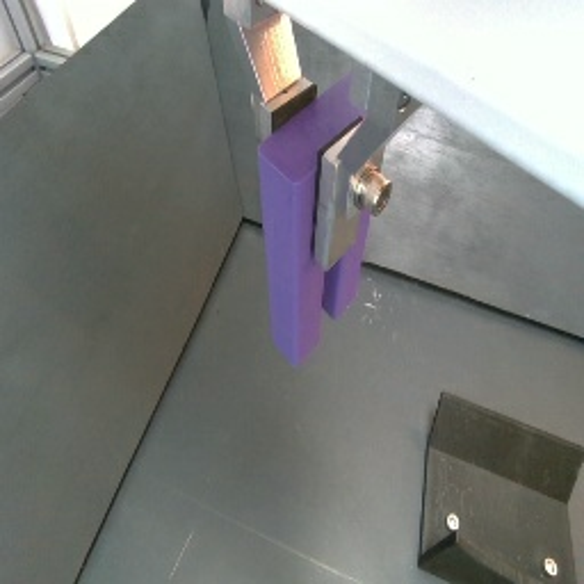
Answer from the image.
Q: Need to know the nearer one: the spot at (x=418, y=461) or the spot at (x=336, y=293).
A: the spot at (x=336, y=293)
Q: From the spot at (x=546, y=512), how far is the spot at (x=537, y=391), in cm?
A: around 9.6 cm
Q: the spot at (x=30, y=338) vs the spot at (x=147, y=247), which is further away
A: the spot at (x=147, y=247)
